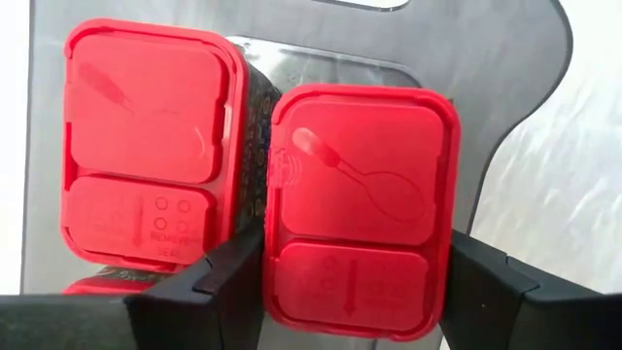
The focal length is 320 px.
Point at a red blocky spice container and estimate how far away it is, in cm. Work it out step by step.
Pixel: (363, 164)
Endpoints: (268, 205), (451, 217)
Span in the image = sqrt((451 - 268)^2 + (217 - 205)^2) = 183 px
Actual span ≈ 4.6 cm
Distance from the camera = focal length * actual span / span in the image = 320 * 4.6 / 183 = 8.0 cm
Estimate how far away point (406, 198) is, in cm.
7.6
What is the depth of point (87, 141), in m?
0.084
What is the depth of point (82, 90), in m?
0.082
